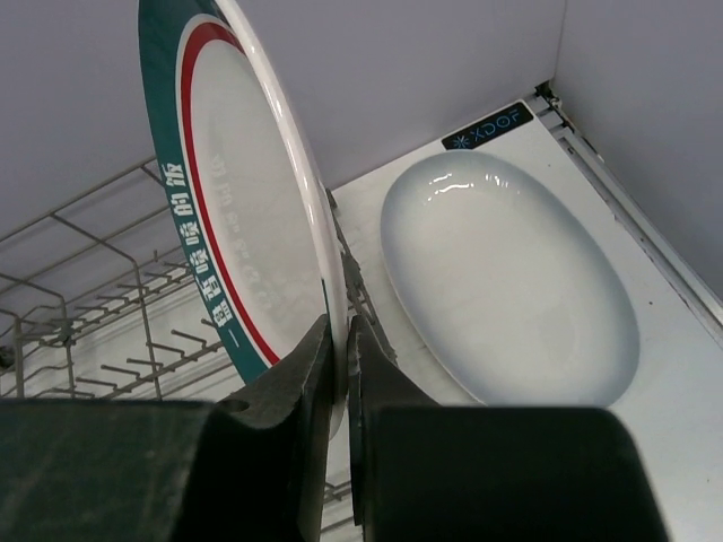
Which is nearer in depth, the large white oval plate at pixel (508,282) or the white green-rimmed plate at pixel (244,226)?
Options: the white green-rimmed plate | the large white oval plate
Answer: the white green-rimmed plate
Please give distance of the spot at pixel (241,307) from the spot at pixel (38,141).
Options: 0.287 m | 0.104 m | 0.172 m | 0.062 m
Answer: 0.287 m
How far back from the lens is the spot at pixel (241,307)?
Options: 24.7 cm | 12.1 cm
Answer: 24.7 cm
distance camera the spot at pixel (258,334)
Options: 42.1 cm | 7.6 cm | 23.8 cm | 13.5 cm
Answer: 23.8 cm
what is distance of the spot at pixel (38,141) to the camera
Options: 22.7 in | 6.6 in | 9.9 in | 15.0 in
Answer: 15.0 in
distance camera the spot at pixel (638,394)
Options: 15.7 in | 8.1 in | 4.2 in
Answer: 15.7 in
